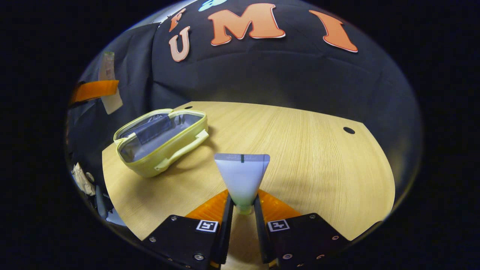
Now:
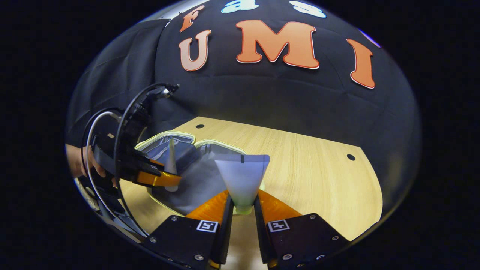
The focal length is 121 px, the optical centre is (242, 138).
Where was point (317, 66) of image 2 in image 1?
[283, 34]
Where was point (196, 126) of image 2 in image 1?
[185, 108]
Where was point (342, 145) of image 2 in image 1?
[337, 117]
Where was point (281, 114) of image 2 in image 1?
[260, 86]
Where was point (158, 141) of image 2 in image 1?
[146, 119]
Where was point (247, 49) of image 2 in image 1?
[218, 34]
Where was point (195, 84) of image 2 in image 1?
[184, 71]
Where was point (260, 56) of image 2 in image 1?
[229, 36]
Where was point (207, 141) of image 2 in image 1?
[181, 112]
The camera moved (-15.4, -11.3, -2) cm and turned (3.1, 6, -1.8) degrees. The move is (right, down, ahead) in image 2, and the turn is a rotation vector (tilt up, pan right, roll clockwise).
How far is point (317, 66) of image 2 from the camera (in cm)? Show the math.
In image 1: (283, 34)
Lens distortion: too large to triangulate
Depth: about 32.7 cm
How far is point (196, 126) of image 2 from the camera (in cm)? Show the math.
In image 1: (185, 108)
Lens distortion: too large to triangulate
Depth: about 68.1 cm
